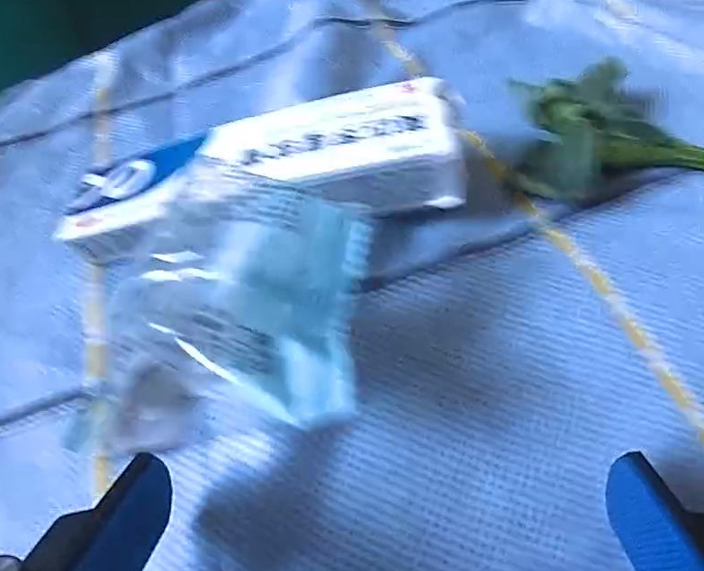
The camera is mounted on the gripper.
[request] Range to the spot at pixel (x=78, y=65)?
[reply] 27.6 cm
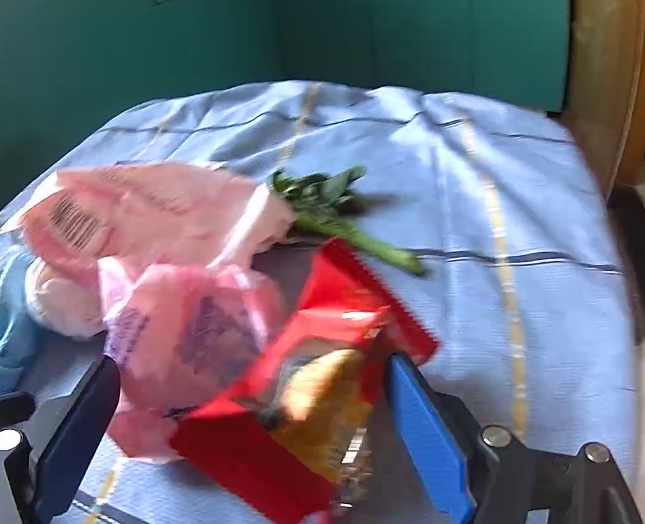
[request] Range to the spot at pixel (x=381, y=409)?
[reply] 14.9 cm
